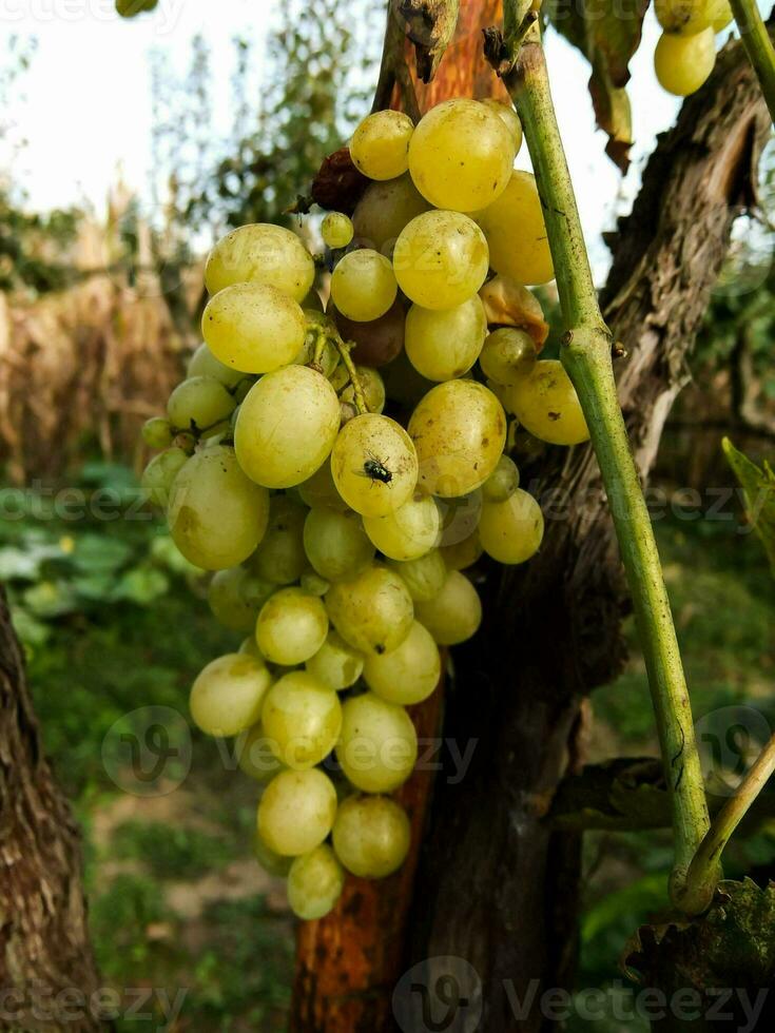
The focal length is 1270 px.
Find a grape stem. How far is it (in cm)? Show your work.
Location: (612, 449)
Endpoints: (510, 0), (706, 904)
Size in pixels = √((706 − 510)² + (904 − 0)²) = 925 px
Actual size ≈ 16.2 cm
Depth = focal length × actual size / size in pixels = 1270 × 16.2 / 925 = 22.2 cm
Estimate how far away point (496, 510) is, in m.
0.278
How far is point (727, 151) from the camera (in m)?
0.323
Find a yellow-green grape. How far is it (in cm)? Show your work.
Location: (287, 427)
Endpoints: (260, 483), (312, 370)
Size in pixels = √((312 − 260)² + (483 − 370)²) = 124 px
Actual size ≈ 2.4 cm
Depth = focal length × actual size / size in pixels = 1270 × 2.4 / 124 = 24.6 cm
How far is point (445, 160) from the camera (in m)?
0.243
